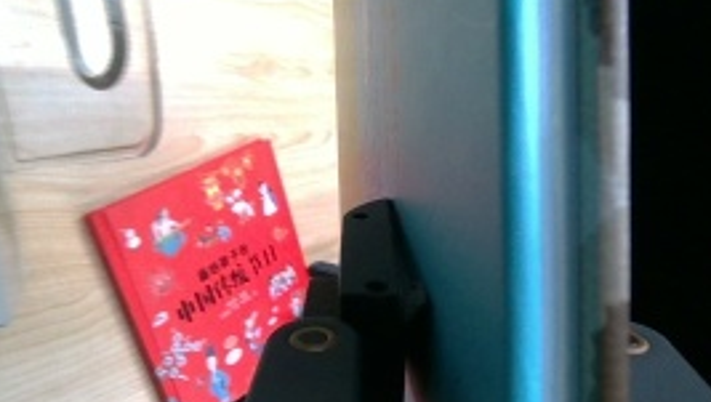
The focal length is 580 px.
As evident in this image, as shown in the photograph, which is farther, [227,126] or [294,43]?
[294,43]

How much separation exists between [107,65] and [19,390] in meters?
0.202

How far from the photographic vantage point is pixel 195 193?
1.413 ft

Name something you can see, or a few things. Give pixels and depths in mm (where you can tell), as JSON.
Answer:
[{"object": "red book", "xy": [198, 272], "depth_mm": 429}, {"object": "big book", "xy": [475, 190]}]

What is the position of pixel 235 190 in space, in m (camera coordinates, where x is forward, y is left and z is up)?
(0.464, 0.094, 0.008)

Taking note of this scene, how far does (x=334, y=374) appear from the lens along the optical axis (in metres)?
0.069

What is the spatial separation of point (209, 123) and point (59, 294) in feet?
0.561

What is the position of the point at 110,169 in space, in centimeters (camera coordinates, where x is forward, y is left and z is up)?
(38.9, 16.2, 2.1)

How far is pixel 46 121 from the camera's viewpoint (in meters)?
0.357

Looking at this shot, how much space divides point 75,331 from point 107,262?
4.7cm

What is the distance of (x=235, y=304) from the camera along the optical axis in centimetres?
45.7

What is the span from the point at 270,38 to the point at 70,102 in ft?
0.661

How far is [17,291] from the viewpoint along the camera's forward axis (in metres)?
0.335

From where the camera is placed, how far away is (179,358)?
1.346 ft

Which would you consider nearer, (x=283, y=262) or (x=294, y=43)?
(x=283, y=262)

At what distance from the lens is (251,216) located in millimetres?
477

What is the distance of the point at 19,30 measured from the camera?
0.347m

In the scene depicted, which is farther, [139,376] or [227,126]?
[227,126]
